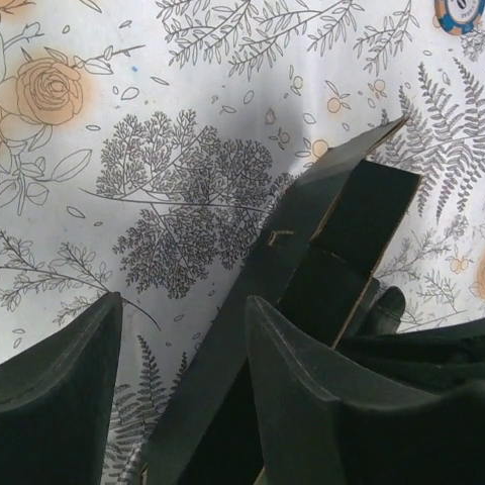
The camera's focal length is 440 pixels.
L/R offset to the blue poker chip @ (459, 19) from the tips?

right by 16.1 centimetres

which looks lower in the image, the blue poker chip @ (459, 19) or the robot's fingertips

the robot's fingertips

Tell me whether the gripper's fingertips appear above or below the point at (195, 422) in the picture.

above

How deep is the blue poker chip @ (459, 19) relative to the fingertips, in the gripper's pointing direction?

18.7 centimetres

